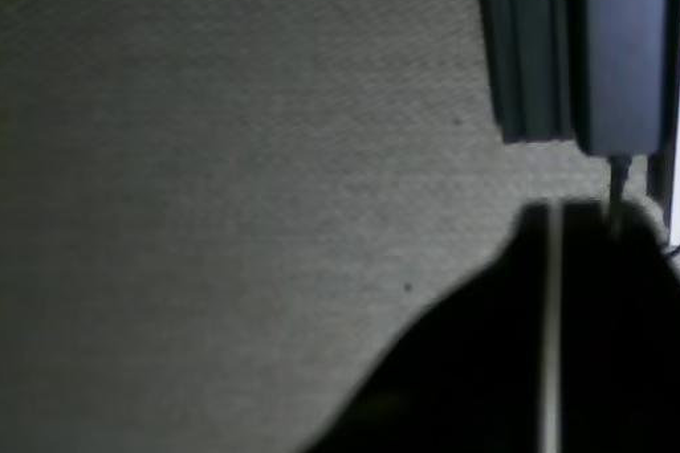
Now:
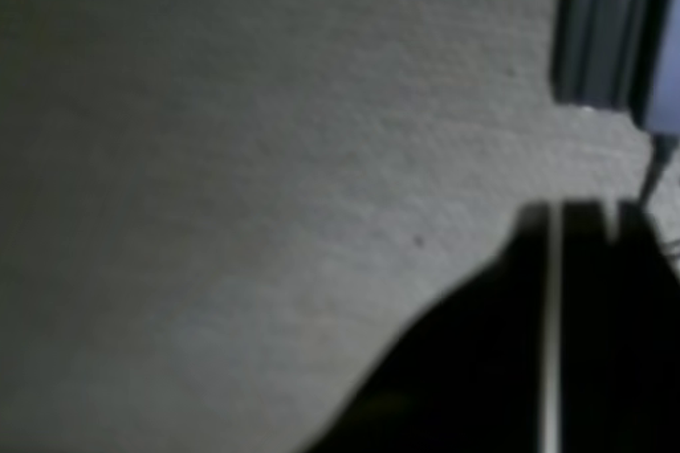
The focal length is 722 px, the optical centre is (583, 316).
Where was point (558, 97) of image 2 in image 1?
[506, 136]
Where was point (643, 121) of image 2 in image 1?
[589, 146]
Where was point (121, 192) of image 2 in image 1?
[129, 290]
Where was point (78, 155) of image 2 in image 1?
[84, 264]
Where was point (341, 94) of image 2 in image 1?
[304, 169]
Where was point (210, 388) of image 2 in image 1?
[251, 448]
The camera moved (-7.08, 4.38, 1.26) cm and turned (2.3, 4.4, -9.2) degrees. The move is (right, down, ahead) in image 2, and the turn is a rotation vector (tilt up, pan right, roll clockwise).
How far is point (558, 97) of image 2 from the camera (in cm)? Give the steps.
Match in image 1: (506, 136)
Lens distortion: small
Without the rotation = (506, 136) rotated by (-2.3, -4.4, 9.2) degrees = (478, 150)
Parallax in x = 478 - 558 = -80 px
Pixels from centre = 478 - 583 = -105 px
Depth = (focal length × move right - pixels from centre × move ahead) / parallax = (722 × (-7.08) - (-105) × 1.26) / (-80) = (-5111.76 - (-132.3)) / (-80) = -4979.46 / (-80) = 62.2 cm
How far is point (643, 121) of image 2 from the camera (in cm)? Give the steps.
Match in image 1: (589, 146)
Lens distortion: small
Without the rotation = (589, 146) rotated by (-2.3, -4.4, 9.2) degrees = (559, 175)
Parallax in x = 559 - 643 = -84 px
Pixels from centre = 559 - 583 = -24 px
Depth = (focal length × move right - pixels from centre × move ahead) / parallax = (722 × (-7.08) - (-24) × 1.26) / (-84) = (-5111.76 - (-30.24)) / (-84) = -5081.52 / (-84) = 60.5 cm
